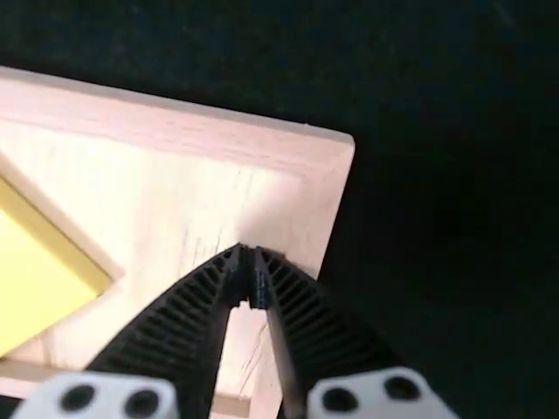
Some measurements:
**Question:** What depth does the camera see the surface at 111,300 at in centimeters? Roughly is fine. Write numbers in words.
**Answer:** Fifteen centimetres.

**Question:** What's the depth of the surface at 293,318 in this frame in centimeters? Roughly is fine. Write numbers in words.
**Answer:** Ten centimetres.

**Question:** What's the camera's distance to the surface at 504,161 in centimeters? Roughly is fine. Write numbers in words.
**Answer:** Eleven centimetres.

